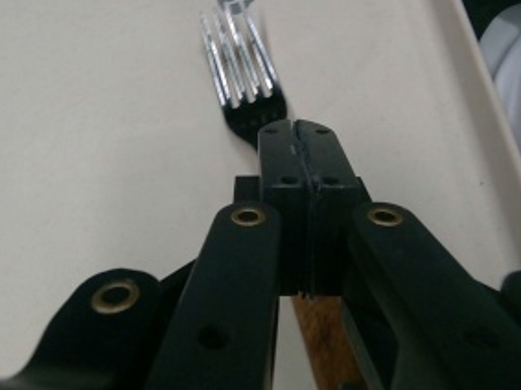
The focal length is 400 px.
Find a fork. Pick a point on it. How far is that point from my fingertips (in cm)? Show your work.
Where the fingertips would meet: at (284, 153), depth: about 10.8 cm
Fork: at (249, 92), depth: about 15.7 cm
Forward = object depth - fingertip depth = 15.7 - 10.8 = 4.9 cm
Right of the fingertips: about -1.2 cm
Down from the fingertips: about -2.6 cm
Distance = sqrt(forward^2 + right^2 + down^2) = sqrt(4.9^2 + (-1.2)^2 + (-2.6)^2) = 5.7 cm
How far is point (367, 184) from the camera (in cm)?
13.5
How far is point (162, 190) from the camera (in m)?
0.147
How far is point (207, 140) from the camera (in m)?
0.152
